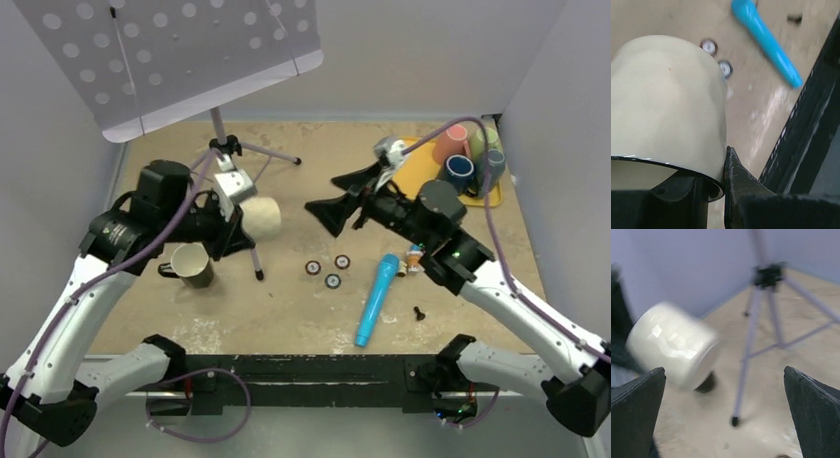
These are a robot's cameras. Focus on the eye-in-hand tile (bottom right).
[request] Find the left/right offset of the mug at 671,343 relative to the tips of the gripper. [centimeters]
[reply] Left 5.6cm
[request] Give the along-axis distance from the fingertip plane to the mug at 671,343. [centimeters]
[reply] 7.5cm
